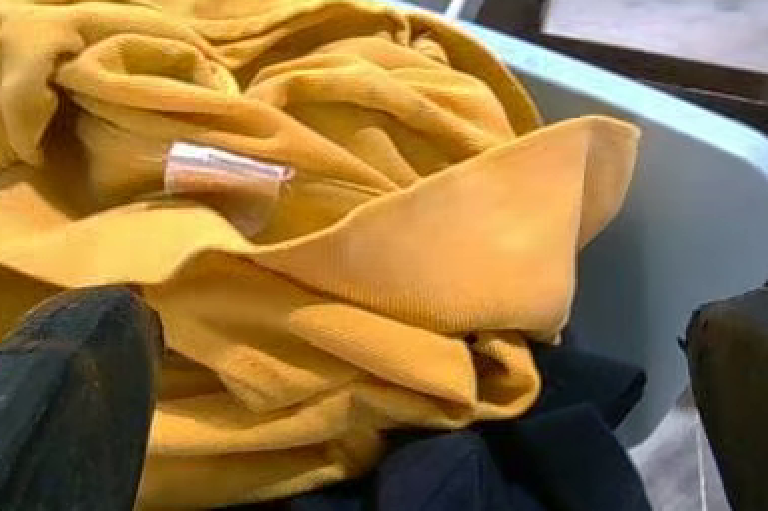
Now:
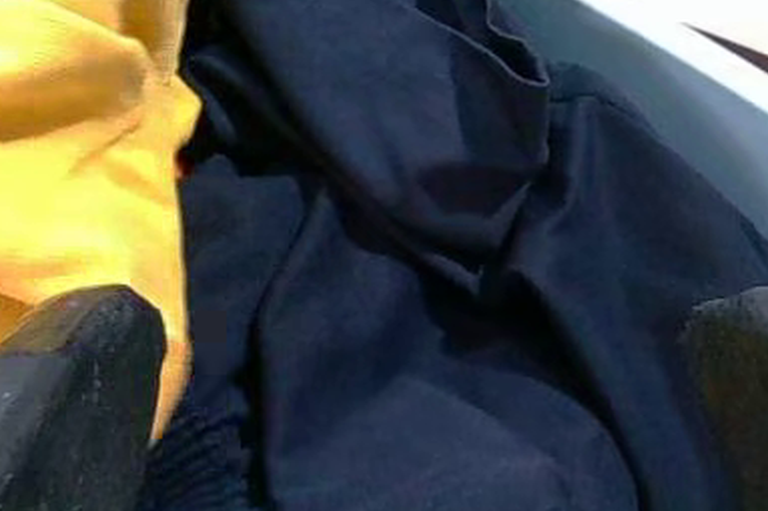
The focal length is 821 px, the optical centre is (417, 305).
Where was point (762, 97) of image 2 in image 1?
[633, 108]
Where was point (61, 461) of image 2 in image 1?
on the gripper
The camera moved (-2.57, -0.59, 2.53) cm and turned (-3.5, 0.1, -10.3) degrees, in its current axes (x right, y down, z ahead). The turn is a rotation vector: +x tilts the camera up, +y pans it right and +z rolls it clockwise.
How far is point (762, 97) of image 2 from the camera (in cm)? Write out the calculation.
Same point in image 1: (633, 108)
Lens distortion: small
With the camera's turn undone = (633, 108) rotated by (3.5, -0.1, 10.3) degrees = (671, 97)
Parallax in x = 671 - 762 = -91 px
Pixels from centre = 671 - 417 = 254 px
Depth = (focal length * move right - pixels from centre * move ahead) / parallax = (821 * (-2.57) - 254 * 2.53) / (-91) = (-2109.97 - 642.62) / (-91) = -2752.59 / (-91) = 30.2 cm
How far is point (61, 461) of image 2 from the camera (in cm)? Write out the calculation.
Same point in image 1: it moves with the camera, so can't triangulate
Estimated depth: about 7.1 cm
